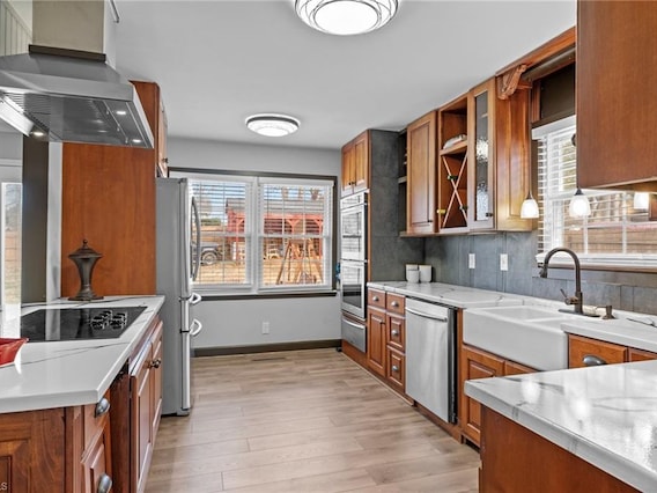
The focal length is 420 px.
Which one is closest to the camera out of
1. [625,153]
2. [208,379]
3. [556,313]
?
[625,153]

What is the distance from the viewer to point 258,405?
3.24 metres

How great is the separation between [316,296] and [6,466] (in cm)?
407

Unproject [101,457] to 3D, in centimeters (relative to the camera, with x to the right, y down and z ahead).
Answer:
(-72, 67, 133)

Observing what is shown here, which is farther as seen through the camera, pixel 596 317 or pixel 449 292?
pixel 449 292

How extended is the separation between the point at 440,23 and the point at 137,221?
2328mm

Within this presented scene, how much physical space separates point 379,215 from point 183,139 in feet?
7.66

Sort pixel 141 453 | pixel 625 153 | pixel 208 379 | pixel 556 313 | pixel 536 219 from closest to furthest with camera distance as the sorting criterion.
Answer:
pixel 625 153
pixel 141 453
pixel 556 313
pixel 536 219
pixel 208 379

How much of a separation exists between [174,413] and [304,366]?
5.13ft

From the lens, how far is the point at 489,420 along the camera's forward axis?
3.17 feet

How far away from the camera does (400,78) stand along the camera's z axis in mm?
2912

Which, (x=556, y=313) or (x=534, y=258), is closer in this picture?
(x=556, y=313)

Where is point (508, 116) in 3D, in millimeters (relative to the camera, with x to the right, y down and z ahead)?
(1230, -890, 2854)

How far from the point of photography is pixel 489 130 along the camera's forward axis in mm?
2916

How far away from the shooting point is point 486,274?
134 inches

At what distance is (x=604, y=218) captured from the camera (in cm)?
247

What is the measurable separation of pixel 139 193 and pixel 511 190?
2608 mm

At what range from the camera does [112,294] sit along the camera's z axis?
296 cm

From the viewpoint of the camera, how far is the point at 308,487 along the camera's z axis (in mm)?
2146

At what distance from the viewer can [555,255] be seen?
9.02ft

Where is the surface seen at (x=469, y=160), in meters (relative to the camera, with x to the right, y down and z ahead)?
(1.06, -0.65, 3.16)

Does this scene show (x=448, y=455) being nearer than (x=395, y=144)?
Yes

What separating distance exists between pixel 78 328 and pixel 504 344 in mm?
2069
